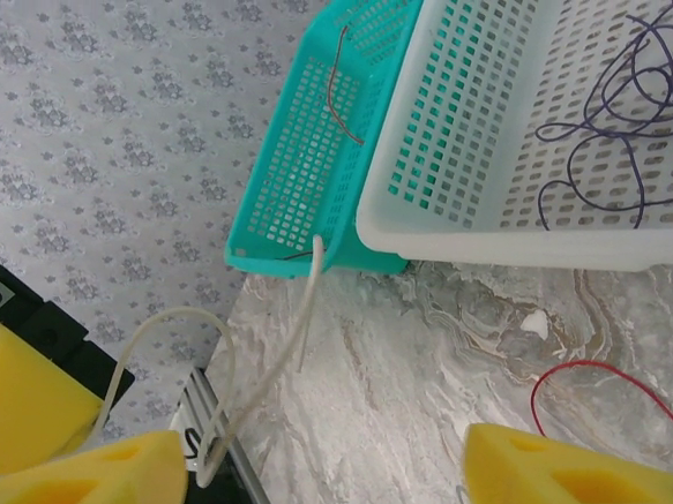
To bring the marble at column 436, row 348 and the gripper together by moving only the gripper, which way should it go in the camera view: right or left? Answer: right
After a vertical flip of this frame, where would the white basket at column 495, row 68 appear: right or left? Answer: right
